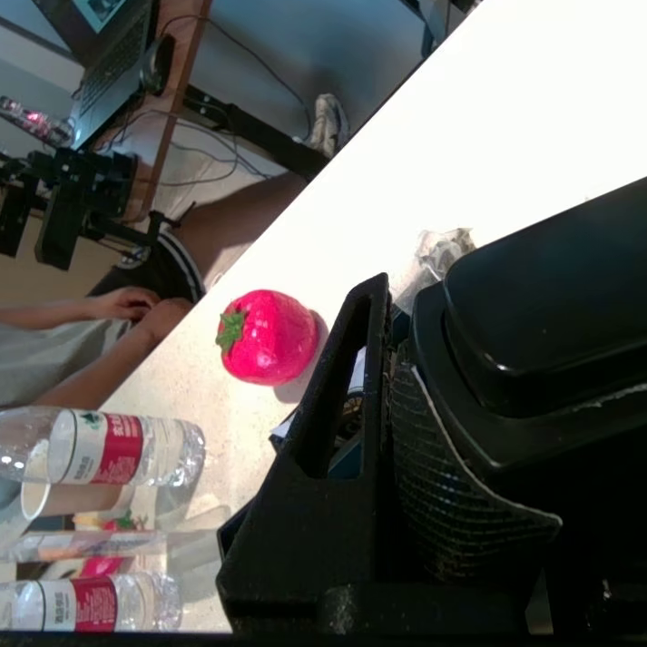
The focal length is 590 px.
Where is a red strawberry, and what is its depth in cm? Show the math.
Position in the image: (267, 337)
Edges: (256, 385), (280, 292)
Apparent span = sqrt((280 - 256)^2 + (385 - 292)^2) = 96 px
True span: about 7.5 cm
Distance = focal length * true span / apparent span = 590 * 7.5 / 96 = 46.1 cm
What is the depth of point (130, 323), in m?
1.150
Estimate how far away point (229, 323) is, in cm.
46.5
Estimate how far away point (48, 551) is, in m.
0.455
